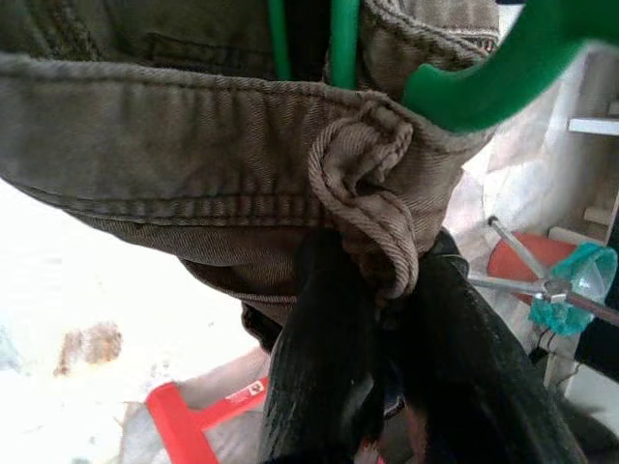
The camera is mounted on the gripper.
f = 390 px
Find the distance between the surface at (306,119) and the camera. Answer: 3.0 inches
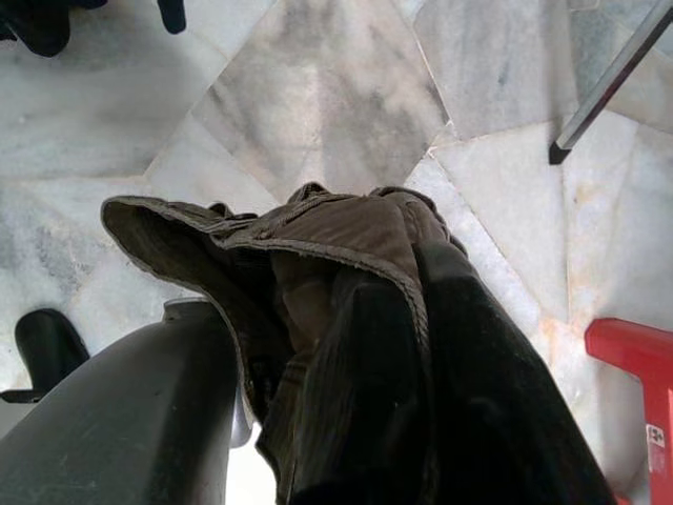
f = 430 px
Find the distance between the surface at (354,33) and the camera. Answer: 25.3 inches
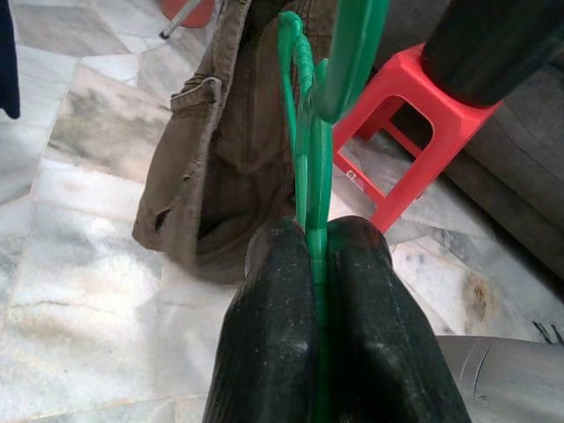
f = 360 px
Find the distance between the red stool at pixel (397,133) and the camera. Answer: 48.8 inches
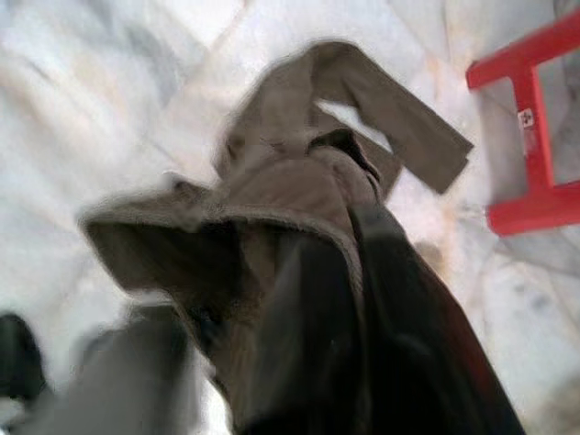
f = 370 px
Find the distance between the surface at (427,39) and the camera. Answer: 28.2 inches
